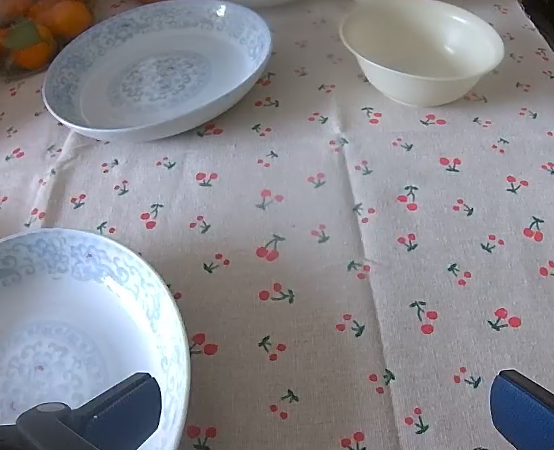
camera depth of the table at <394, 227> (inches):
10.8
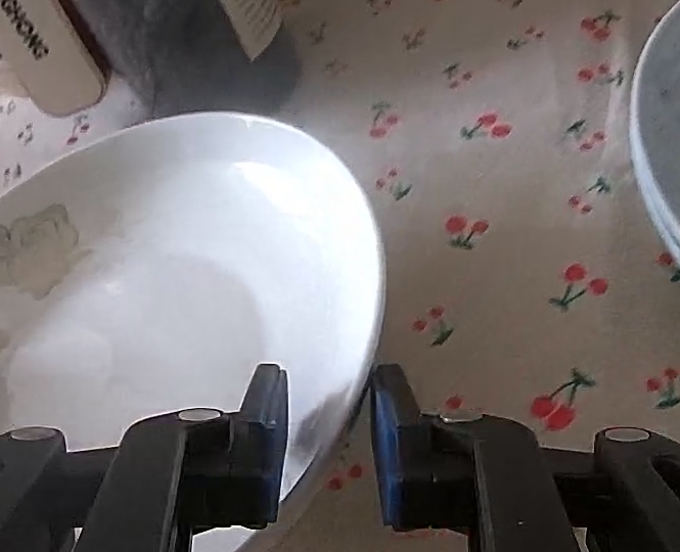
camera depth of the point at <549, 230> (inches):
8.8
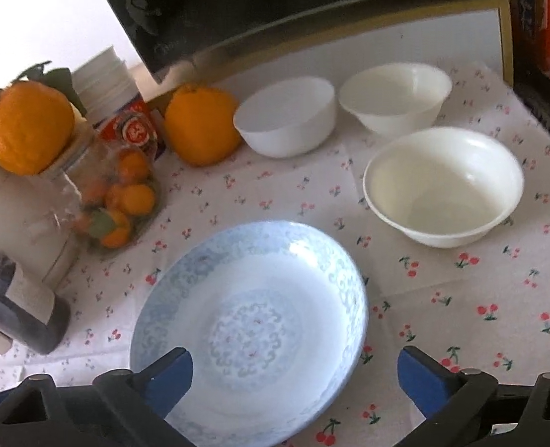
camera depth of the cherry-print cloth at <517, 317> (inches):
7.5
